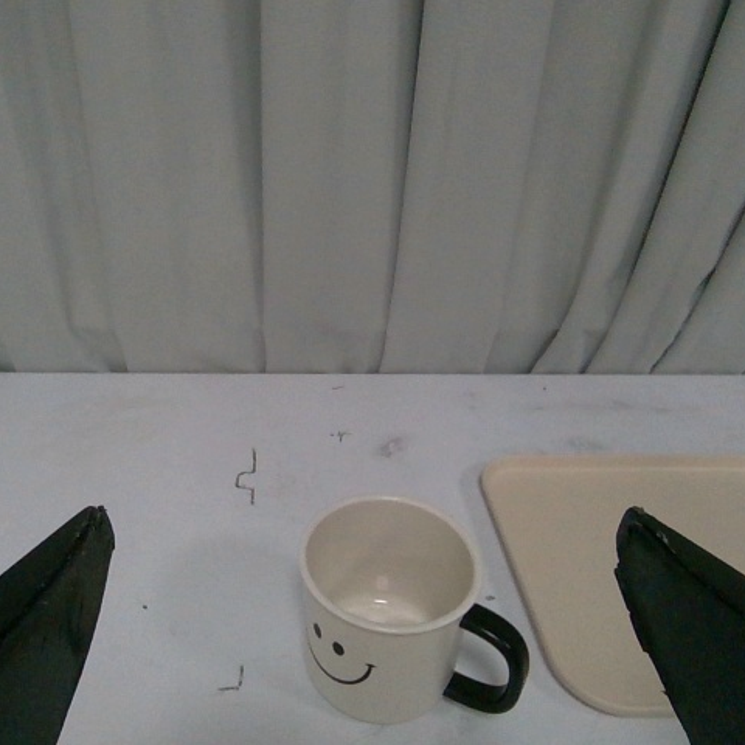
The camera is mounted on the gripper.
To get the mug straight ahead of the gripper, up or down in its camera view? Move the hand down.
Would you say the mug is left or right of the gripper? Right for the mug.
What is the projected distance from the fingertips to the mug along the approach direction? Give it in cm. Still 19 cm.
